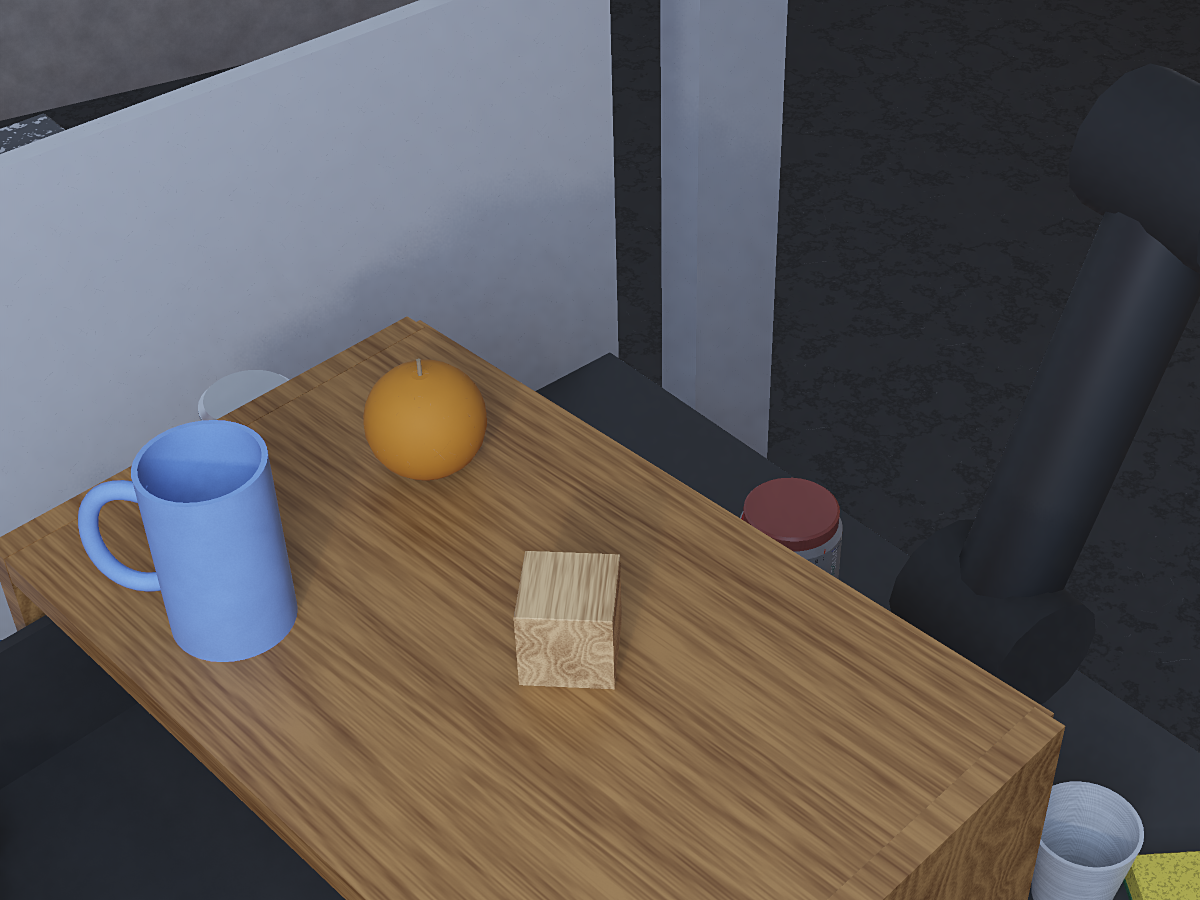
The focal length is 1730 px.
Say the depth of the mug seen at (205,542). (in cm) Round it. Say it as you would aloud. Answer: Eighty-three centimetres
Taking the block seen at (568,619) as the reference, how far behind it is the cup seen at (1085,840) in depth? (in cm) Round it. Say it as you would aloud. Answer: Forty-four centimetres
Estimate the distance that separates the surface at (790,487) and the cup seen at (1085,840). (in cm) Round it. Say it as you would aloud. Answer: Thirty-six centimetres
